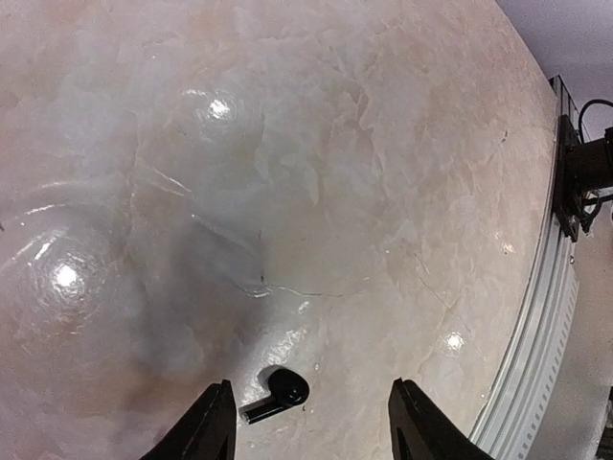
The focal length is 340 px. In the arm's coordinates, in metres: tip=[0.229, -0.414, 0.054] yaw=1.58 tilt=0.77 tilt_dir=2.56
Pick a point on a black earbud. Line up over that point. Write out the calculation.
Black earbud: at (288, 387)
Where the gripper would land: (256, 365)
Error right in the image ~ 0.014 m
Error up in the image ~ -0.011 m
Image right, in the arm's axes = (cos(yaw), sin(yaw)) = (cos(1.58), sin(1.58)) = (-0.009, 1.000)
Image up, in the arm's axes = (-sin(yaw), cos(yaw)) = (-1.000, -0.009)
Move = error right * image right + error up * image up = 0.014 * (-0.009, 1.000) + (-0.011) * (-1.000, -0.009) = (0.011, 0.014) m
Target = tip + move = (0.229, -0.414) + (0.011, 0.014) = (0.240, -0.400) m
Distance to move = sqrt(0.011**2 + 0.014**2) = 0.018 m
Lined up before the move (within 0.02 m)? 0.018 < 0.02, so yes
